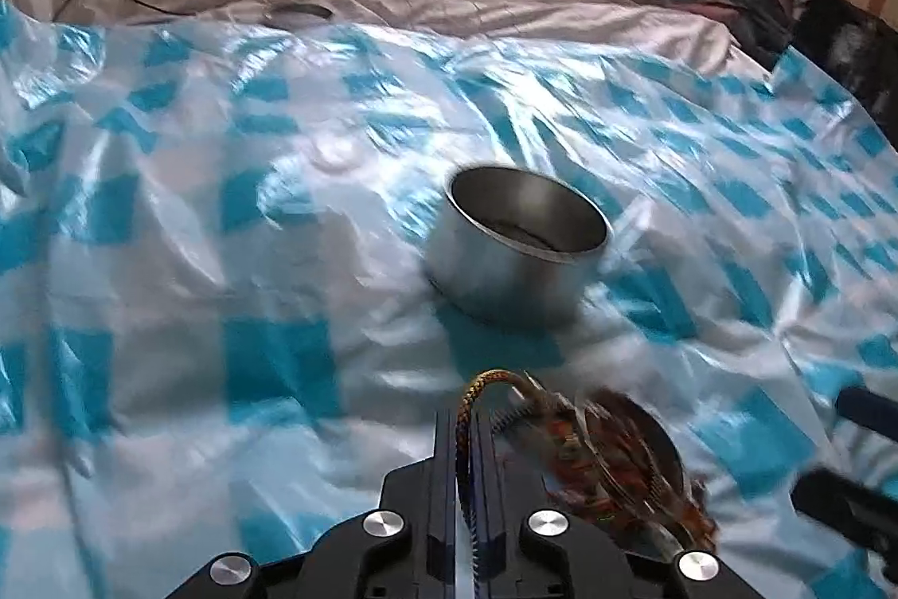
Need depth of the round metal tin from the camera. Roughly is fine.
0.23 meters.
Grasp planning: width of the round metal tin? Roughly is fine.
0.09 meters.
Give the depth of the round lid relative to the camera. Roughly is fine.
0.59 meters.
